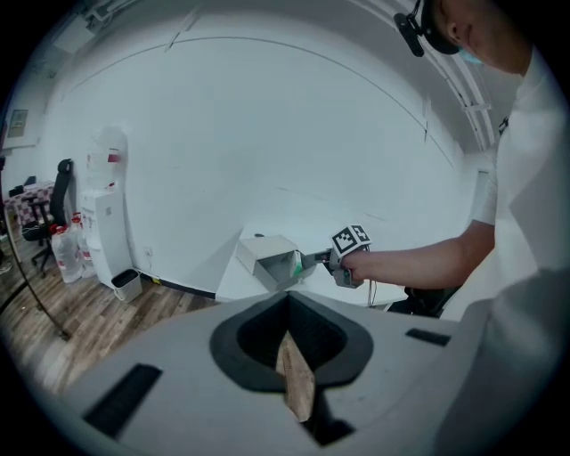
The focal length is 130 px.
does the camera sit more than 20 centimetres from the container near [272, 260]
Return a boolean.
true
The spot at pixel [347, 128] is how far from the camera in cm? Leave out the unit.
73.7
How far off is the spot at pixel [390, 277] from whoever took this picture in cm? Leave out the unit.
25.5
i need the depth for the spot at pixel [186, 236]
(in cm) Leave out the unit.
84.2
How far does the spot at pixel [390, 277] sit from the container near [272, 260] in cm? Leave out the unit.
40.3
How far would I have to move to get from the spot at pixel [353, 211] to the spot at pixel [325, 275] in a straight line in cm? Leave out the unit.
59.7
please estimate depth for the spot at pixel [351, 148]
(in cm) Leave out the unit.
78.5
